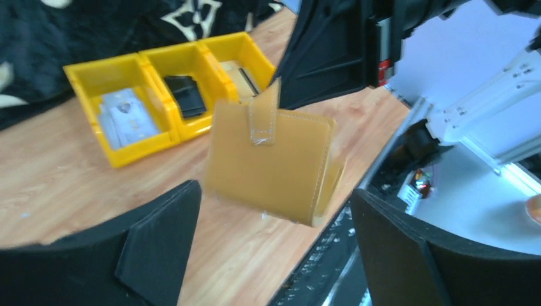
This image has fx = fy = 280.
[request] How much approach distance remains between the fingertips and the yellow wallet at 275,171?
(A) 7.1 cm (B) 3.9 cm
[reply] B
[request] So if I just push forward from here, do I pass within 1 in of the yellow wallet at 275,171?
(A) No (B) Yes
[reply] A
